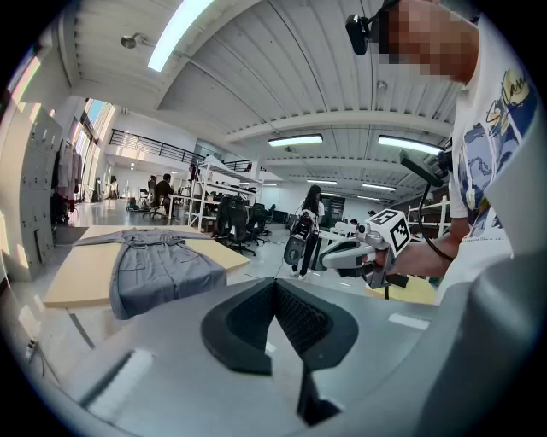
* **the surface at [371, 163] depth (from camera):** 113 inches
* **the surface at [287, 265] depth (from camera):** 99 inches
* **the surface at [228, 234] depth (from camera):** 96 inches
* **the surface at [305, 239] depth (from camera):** 72 inches
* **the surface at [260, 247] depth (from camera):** 131 inches
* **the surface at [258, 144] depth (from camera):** 138 inches
